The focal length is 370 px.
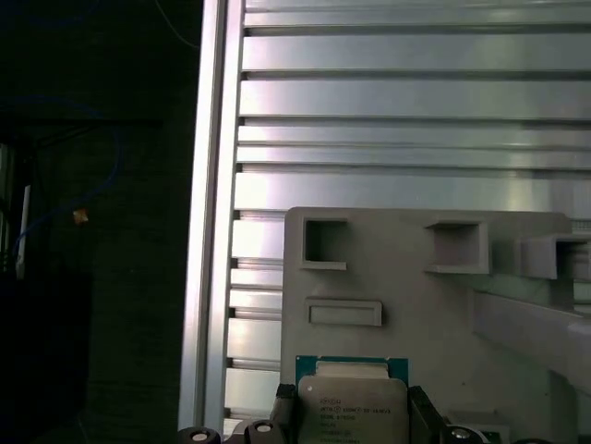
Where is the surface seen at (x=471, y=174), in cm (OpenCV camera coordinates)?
(13.9, -4.1, 28.7)

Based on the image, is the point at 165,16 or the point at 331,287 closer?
the point at 331,287

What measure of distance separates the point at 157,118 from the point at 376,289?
111.4cm

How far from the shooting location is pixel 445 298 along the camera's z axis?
27.4cm

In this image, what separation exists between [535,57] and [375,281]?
0.720ft

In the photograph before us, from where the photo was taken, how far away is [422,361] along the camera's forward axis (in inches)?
10.72

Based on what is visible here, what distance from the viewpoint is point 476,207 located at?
0.28 m

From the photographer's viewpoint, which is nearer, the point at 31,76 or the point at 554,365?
the point at 554,365

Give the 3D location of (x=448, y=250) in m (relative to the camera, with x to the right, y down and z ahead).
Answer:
(0.116, 0.018, 0.276)

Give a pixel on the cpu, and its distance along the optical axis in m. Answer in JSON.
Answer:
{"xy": [351, 403], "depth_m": 0.120}

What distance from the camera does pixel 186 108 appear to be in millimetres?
1179

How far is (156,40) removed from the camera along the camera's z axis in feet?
3.96

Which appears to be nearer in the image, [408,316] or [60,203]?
[408,316]

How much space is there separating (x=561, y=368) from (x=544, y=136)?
0.20 metres

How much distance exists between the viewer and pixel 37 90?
123.2 centimetres

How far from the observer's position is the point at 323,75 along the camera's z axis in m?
0.31

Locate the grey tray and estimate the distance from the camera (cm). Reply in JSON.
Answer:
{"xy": [416, 306], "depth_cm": 27.6}

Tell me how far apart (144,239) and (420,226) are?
1048 mm

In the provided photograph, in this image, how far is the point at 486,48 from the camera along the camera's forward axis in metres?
0.29
